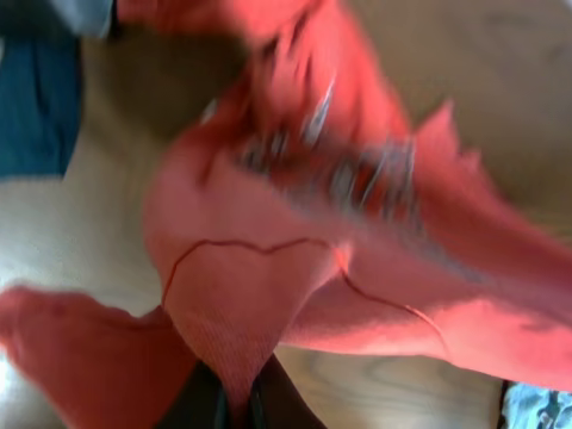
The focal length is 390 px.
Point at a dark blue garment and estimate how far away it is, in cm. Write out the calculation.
Position in the image: (23, 120)
Edges: (4, 56), (6, 176)
Size in the image = sqrt((6 - 4)**2 + (176 - 56)**2) = 120 px
True size ~ 7.9 cm
Depth = focal length * true size / size in the image = 390 * 7.9 / 120 = 25.7 cm
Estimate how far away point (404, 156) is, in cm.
43.3
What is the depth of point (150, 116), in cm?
33.4
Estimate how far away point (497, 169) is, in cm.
53.2
